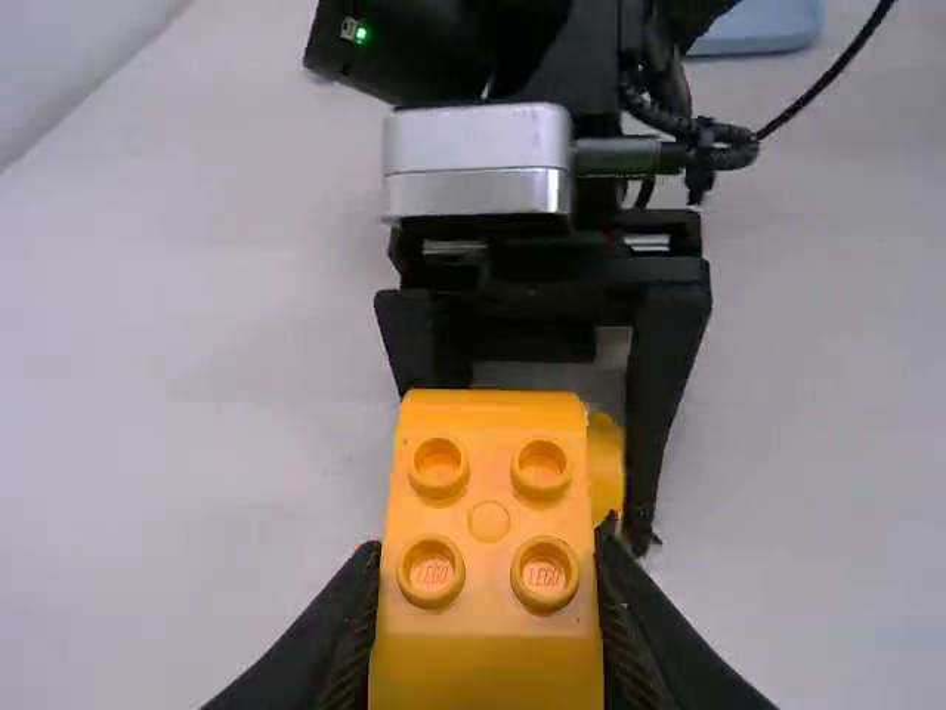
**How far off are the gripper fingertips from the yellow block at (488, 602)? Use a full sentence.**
Measured from the fingertips, the yellow block at (488, 602) is 1.1 cm away.

